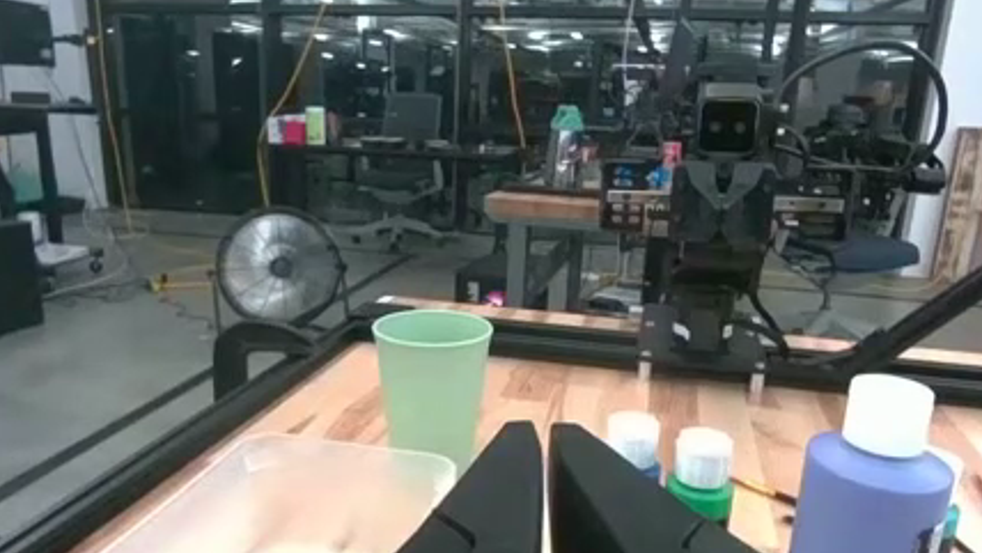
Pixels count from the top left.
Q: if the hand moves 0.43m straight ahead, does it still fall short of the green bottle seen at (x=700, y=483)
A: Nope
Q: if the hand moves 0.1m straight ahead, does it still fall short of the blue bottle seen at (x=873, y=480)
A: Yep
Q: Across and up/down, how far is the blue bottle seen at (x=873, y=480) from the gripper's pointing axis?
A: The sideways and vertical offset from the gripper's axis to the blue bottle seen at (x=873, y=480) is 121mm to the right and 83mm down.
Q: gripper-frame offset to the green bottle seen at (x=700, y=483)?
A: The TCP reaches the green bottle seen at (x=700, y=483) after a tool-frame translation of 90mm to the right, 140mm down and 218mm forward.
